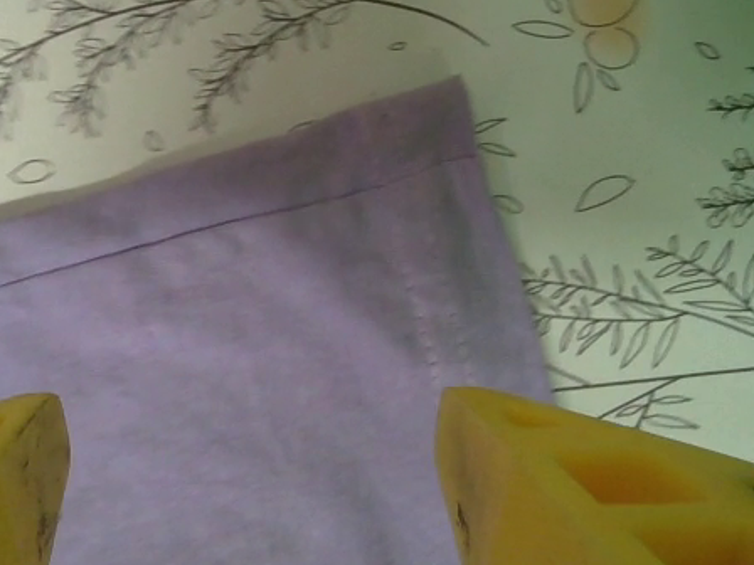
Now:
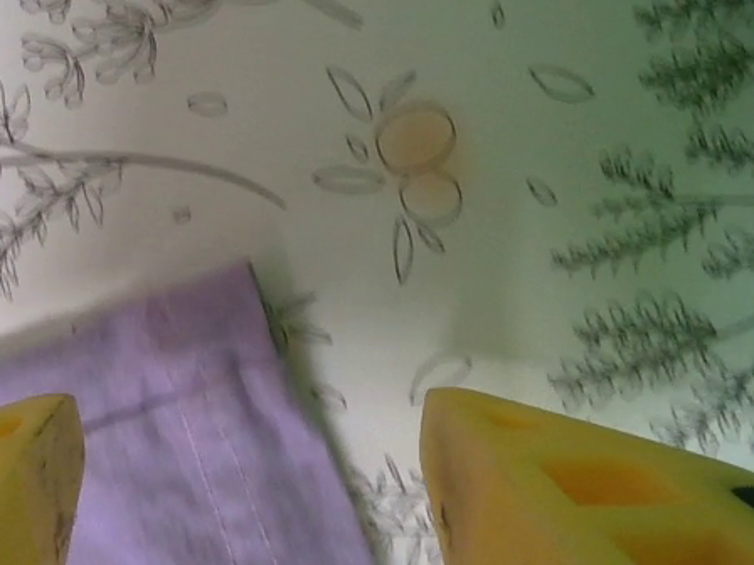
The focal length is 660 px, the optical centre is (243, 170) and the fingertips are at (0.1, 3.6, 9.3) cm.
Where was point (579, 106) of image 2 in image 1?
out of view
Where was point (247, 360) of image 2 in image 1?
[449, 158]
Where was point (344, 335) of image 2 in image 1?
[526, 151]
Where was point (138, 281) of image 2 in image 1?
[355, 94]
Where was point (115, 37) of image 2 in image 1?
out of view
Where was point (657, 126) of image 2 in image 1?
out of view
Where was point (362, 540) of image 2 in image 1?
[527, 316]
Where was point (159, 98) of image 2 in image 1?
out of view
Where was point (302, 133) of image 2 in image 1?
out of view
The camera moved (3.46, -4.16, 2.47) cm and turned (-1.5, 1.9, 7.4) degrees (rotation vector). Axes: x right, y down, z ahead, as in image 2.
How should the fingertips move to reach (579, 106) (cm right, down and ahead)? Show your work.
In image 1: out of view, so can't triangulate
Estimated depth ≈ 10.4 cm
Right of the camera = (x − centre x) × depth / focal length = (579 − 243) × 10.4 / 660 = 5.3 cm
Down from the camera = (y − centre y) × depth / focal length = (106 − 170) × 10.4 / 660 = -1.0 cm
From the fingertips = (right, down, depth) − fingertips = (5.3, -1.0, 10.4) − (0.1, 3.6, 9.3) = (5.2, -4.6, 1.1) cm
Would closing now pinch that exact spot? no
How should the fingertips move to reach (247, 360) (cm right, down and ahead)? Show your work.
In image 1: (449, 158)
Lens distortion: small
Without the rotation = (449, 158) rotated by (1.5, -1.9, -7.4) degrees = (421, 116)
Parallax in y = 116 − 360 = -244 px
Pixels from centre = 116 − 170 = -54 px
Depth = (focal length × move down − pixels from centre × move ahead) / parallax = (660 × (-4.16) − (-54) × 2.47) / (-244) = (-2745.6 − (-133.38)) / (-244) = -2612.22 / (-244) = 10.7 cm
Right of the camera = (x − centre x) × depth / focal length = (247 − 243) × 10.7 / 660 = 0.1 cm
Down from the camera = (y − centre y) × depth / focal length = (360 − 170) × 10.7 / 660 = 3.1 cm
From the fingertips = (right, down, depth) − fingertips = (0.1, 3.1, 10.7) − (0.1, 3.6, 9.3) = (0.0, -0.5, 1.4) cm
Would closing now pinch that exact spot? maybe
